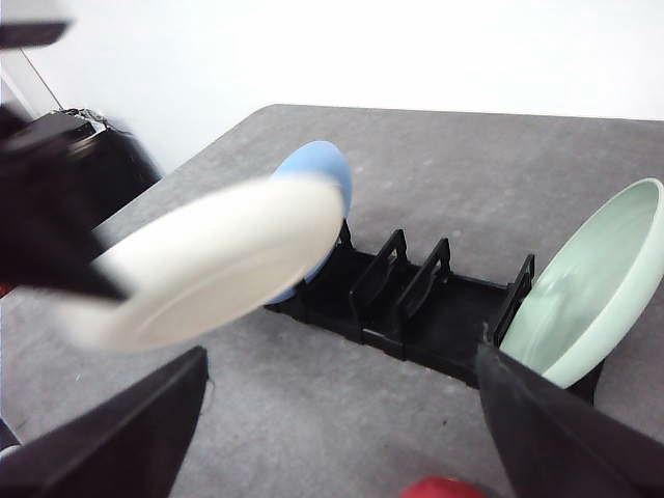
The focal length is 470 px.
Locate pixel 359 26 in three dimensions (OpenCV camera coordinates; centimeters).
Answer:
(3.3, -39.1, 83.3)

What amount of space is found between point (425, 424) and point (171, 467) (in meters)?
0.355

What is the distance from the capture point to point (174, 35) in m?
1.158

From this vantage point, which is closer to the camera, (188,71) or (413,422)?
(413,422)

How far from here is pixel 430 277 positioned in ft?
1.615

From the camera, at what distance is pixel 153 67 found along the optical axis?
131.2 cm

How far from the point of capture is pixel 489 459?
15.11 inches

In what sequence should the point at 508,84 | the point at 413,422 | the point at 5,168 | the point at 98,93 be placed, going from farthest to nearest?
the point at 98,93, the point at 508,84, the point at 413,422, the point at 5,168

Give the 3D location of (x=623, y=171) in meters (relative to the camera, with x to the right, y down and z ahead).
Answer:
(0.351, -0.095, 0.587)

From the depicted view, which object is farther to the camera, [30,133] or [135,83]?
[135,83]

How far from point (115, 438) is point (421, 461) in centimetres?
36.6

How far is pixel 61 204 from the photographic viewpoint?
0.216m

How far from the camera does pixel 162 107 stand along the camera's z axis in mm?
1423

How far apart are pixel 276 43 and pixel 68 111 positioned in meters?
1.242

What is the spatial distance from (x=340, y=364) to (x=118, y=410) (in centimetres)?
41.8

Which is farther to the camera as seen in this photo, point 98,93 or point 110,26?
point 98,93

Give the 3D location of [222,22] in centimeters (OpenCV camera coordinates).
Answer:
(-25.8, -49.0, 102.6)

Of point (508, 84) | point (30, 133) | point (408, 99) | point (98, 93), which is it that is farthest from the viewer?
point (98, 93)

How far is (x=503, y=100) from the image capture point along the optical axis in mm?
763

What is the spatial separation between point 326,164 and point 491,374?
1.310ft

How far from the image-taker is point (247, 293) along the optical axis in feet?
1.124

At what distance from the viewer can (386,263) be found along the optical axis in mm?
523

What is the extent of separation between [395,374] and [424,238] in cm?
20.3
